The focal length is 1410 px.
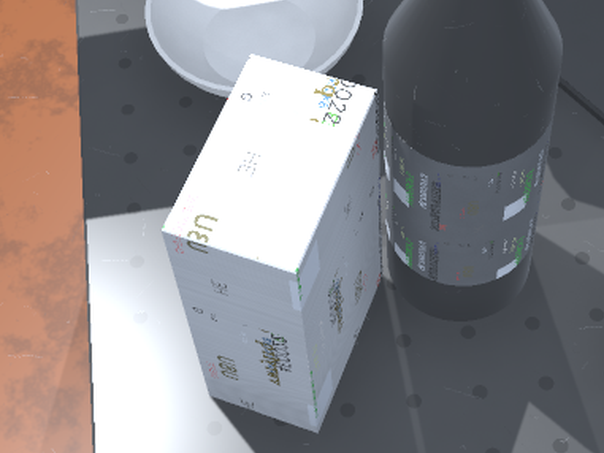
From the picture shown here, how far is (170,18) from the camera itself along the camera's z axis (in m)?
0.824

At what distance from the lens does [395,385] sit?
721 mm

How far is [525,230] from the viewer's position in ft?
2.232

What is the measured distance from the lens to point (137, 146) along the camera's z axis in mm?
804

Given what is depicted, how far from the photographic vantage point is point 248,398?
0.706 meters

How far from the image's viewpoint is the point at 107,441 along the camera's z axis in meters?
0.716

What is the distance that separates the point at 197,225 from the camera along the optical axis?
577mm
